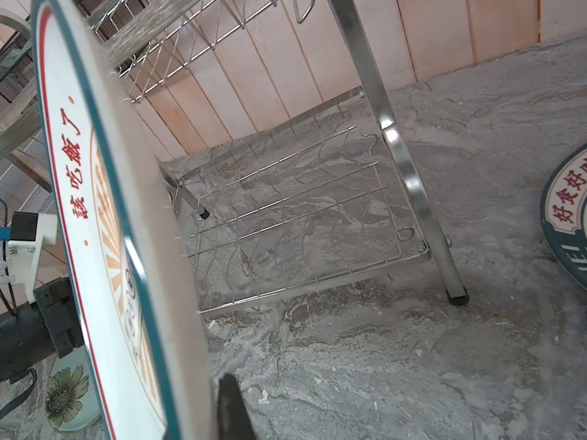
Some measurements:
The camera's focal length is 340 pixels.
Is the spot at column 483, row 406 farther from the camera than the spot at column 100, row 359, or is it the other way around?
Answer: the spot at column 483, row 406
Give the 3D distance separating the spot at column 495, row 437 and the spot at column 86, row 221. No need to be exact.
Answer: 32 centimeters
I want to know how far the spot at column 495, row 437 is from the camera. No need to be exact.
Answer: 30 centimeters
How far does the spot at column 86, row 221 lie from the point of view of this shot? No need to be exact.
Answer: 17 centimeters
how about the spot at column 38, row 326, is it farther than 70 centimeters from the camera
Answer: nope
